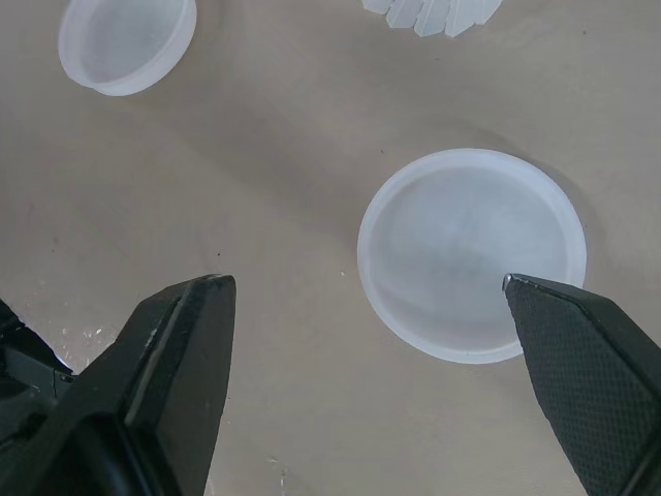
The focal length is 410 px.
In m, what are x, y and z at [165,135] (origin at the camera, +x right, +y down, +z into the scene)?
(-0.070, -0.047, 0.167)

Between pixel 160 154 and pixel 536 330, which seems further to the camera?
pixel 160 154

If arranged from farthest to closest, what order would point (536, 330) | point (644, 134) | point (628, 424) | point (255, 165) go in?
point (255, 165), point (644, 134), point (536, 330), point (628, 424)

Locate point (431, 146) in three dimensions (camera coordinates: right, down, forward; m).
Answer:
(0.032, -0.033, 0.132)

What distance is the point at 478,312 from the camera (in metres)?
0.115

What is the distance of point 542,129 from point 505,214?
0.030 metres

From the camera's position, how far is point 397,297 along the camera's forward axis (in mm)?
124

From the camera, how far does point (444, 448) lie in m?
0.113

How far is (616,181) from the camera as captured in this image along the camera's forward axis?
114 mm

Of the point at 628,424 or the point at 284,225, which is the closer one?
the point at 628,424

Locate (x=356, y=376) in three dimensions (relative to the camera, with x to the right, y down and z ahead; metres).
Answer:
(0.007, 0.041, 0.127)

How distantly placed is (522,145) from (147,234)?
14.2cm

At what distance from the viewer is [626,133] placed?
116 mm

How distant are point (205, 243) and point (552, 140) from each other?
0.124 m

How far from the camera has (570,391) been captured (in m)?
0.074

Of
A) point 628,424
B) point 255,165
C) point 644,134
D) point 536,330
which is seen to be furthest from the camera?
point 255,165

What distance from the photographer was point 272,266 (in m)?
0.143

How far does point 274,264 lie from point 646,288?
111 mm

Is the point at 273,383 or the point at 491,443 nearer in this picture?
the point at 491,443

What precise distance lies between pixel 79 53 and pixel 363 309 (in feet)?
0.593

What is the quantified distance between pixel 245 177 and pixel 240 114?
27mm

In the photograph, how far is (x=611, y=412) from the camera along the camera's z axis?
0.208ft

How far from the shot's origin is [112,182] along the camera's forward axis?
0.564 feet
